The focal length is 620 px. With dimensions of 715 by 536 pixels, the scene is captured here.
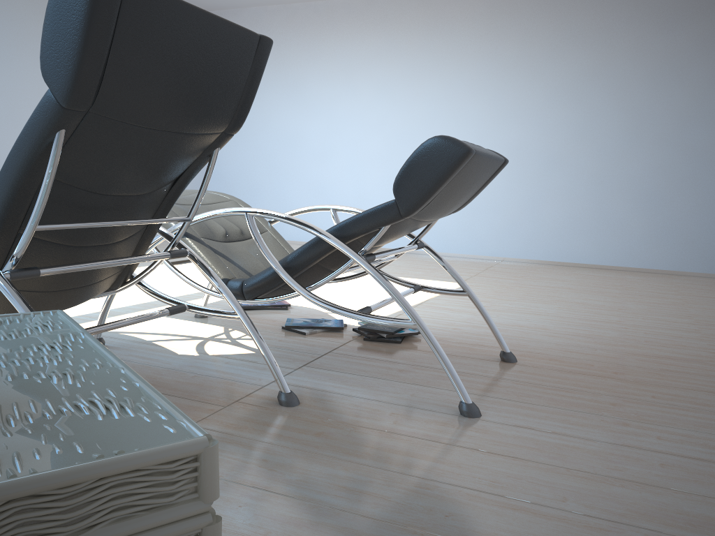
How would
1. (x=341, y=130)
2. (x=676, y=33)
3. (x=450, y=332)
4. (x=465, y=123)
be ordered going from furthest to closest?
1. (x=341, y=130)
2. (x=465, y=123)
3. (x=676, y=33)
4. (x=450, y=332)

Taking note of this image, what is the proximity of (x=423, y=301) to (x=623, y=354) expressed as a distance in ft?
4.88

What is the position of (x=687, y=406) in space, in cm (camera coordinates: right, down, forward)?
(123, 52, 231)

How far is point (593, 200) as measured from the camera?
6423 mm

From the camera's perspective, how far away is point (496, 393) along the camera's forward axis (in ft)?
7.78

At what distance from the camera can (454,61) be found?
22.4ft

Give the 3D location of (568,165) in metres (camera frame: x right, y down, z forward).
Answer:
(2.21, -1.07, 6.49)

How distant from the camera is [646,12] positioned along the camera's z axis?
6.05 metres

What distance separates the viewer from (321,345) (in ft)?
9.82

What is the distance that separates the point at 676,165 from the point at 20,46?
6.30 metres

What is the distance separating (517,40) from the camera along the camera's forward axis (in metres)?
6.56

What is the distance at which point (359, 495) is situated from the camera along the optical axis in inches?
61.1

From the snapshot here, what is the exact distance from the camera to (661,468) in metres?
1.77

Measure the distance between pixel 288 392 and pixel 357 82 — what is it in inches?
228

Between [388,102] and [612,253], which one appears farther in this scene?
[388,102]

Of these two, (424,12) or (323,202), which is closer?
(424,12)

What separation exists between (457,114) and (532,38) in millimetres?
1074

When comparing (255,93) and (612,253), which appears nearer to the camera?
(255,93)

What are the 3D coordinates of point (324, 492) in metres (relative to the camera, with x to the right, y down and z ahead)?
(-0.08, 0.57, 1.56)

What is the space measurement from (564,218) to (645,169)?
908 mm

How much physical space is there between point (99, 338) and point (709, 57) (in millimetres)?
5934

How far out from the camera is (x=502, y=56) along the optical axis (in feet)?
21.8

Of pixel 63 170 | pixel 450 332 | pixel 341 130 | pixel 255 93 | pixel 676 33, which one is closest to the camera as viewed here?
pixel 63 170
